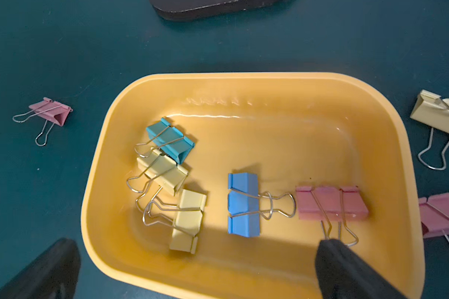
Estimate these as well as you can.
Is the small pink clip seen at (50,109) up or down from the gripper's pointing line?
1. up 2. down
2. down
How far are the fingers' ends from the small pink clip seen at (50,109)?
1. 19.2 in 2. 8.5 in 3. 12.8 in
3. 12.8 in
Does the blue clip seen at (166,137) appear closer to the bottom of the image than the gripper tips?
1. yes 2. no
2. no
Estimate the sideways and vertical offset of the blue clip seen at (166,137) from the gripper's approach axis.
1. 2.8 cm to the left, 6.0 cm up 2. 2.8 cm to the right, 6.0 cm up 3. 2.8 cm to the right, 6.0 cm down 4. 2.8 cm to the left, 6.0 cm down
4. 2.8 cm to the left, 6.0 cm down
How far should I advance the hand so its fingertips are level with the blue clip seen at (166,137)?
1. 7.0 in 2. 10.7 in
1. 7.0 in
